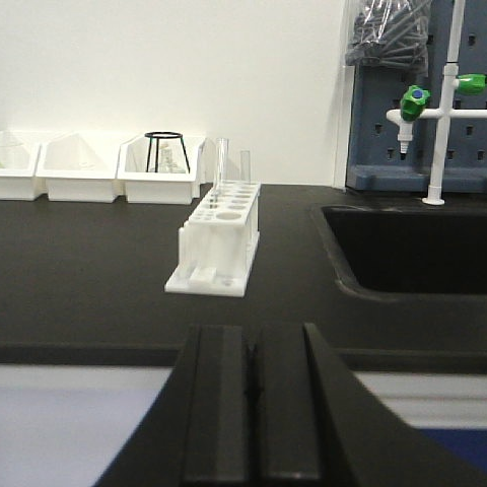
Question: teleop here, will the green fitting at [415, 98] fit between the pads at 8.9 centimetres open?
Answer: yes

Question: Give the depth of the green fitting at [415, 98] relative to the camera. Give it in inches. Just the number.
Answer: 32.5

